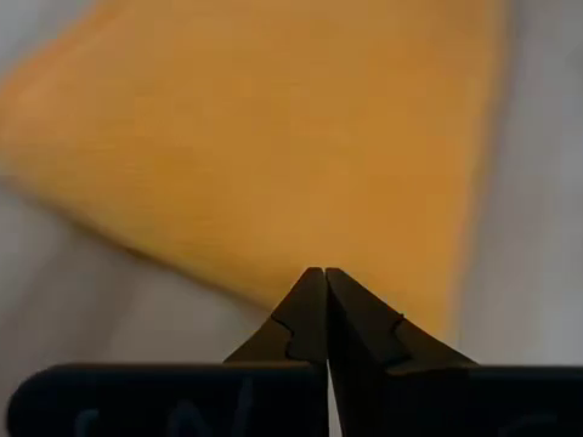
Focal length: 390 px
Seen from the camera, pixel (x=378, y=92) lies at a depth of 17.0 centimeters.
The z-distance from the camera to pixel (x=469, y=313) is 15.1 centimeters.
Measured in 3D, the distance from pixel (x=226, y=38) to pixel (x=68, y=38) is 5.4 centimeters.
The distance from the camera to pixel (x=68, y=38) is 12.8 centimeters.
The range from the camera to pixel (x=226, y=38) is 15.1 centimeters.
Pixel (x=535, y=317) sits 16.3 centimeters from the camera.
